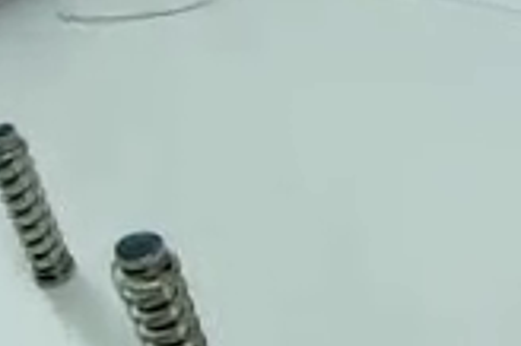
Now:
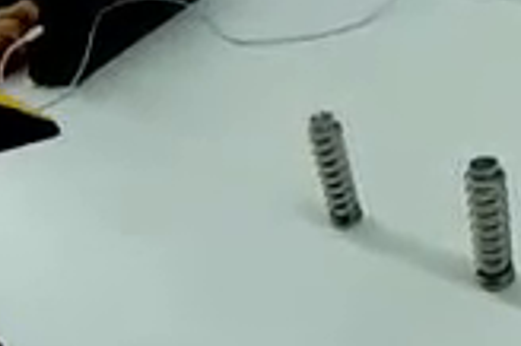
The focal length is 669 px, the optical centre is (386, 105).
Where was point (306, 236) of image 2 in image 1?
[4, 289]
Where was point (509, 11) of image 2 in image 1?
[380, 3]
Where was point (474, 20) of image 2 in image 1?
[334, 11]
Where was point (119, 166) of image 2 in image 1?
out of view
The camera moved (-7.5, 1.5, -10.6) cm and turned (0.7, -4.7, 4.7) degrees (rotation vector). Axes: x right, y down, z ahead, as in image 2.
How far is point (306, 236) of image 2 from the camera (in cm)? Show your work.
In image 1: (4, 289)
Lens distortion: too large to triangulate
Depth by eye ~ 32.2 cm
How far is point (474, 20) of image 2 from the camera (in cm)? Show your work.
In image 1: (334, 11)
Lens distortion: small
Without the rotation = (334, 11) rotated by (-0.7, 4.7, -4.7) degrees = (382, 22)
Parallax in x = 382 - 474 = -92 px
Pixels from centre = 382 - 386 = -4 px
Depth = (focal length * move right - pixels from centre * move ahead) / parallax = (669 * (-7.5) - (-4) * (-10.6)) / (-92) = (-5017.5 - 42.4) / (-92) = -5059.9 / (-92) = 55.0 cm
